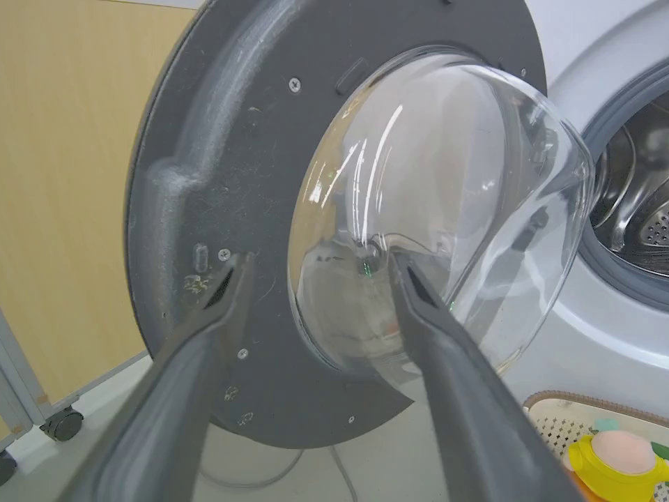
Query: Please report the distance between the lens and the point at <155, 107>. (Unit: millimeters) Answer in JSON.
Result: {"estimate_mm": 180}
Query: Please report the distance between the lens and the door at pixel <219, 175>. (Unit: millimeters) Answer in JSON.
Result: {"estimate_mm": 186}
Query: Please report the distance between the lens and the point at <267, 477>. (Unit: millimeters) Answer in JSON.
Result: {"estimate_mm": 589}
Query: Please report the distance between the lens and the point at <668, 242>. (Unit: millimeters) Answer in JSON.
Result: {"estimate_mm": 706}
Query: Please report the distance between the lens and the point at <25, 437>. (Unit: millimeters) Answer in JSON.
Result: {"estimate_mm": 620}
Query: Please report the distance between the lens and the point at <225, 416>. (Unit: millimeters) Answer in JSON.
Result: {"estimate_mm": 246}
